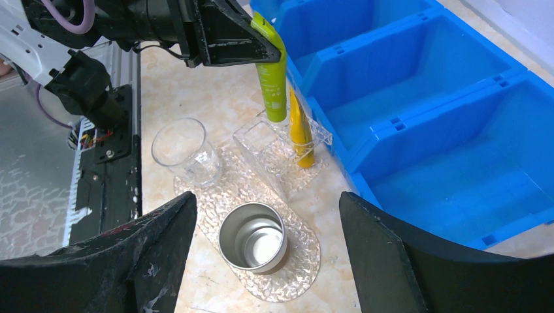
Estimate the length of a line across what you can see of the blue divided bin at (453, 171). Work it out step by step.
Actual size ≈ 15.5 cm
Edge pixels: (439, 107), (496, 243)
Size in the image = √((496 - 439)² + (243 - 107)²) = 147 px
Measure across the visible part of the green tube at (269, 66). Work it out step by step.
Actual size ≈ 3.3 cm
Edge pixels: (257, 68), (285, 64)
Size in the image = √((285 - 257)² + (68 - 64)²) = 28 px
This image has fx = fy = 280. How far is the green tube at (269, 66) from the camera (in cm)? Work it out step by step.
Distance from the camera = focal length · actual size / size in the image = 280 · 3.3 / 28 = 33.0 cm
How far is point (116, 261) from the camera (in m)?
0.072
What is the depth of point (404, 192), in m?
0.394
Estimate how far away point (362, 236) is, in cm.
11.4
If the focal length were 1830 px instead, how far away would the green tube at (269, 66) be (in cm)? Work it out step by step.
Distance from the camera = focal length · actual size / size in the image = 1830 · 3.3 / 28 = 215.7 cm
